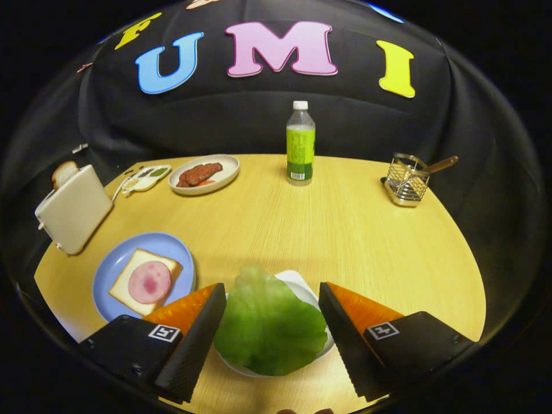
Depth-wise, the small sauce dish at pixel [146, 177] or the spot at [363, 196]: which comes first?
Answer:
The spot at [363, 196]
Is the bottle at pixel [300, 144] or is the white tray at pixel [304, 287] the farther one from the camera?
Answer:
The bottle
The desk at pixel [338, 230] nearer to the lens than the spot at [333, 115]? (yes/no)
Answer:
Yes
